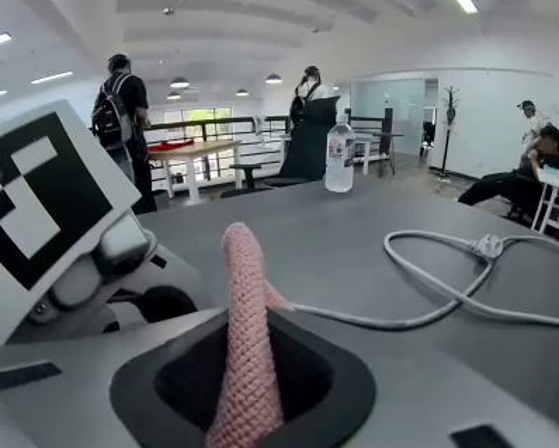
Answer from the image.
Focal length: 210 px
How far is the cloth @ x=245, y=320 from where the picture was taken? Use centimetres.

The cloth @ x=245, y=320 sits about 8.3 centimetres away.

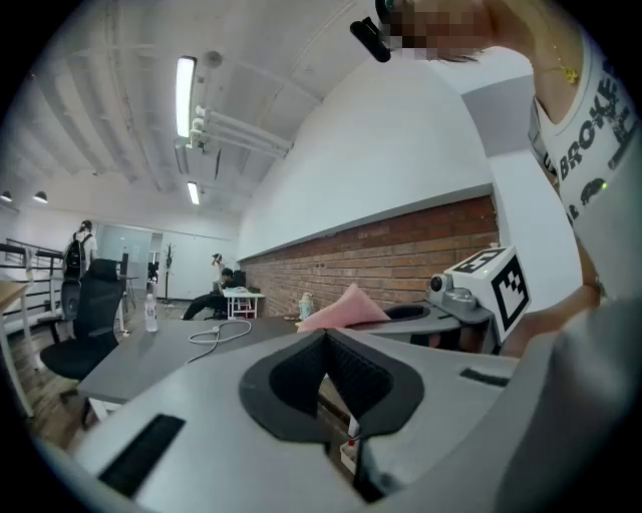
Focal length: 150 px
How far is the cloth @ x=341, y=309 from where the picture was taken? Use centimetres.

The cloth @ x=341, y=309 sits about 13.3 centimetres away.

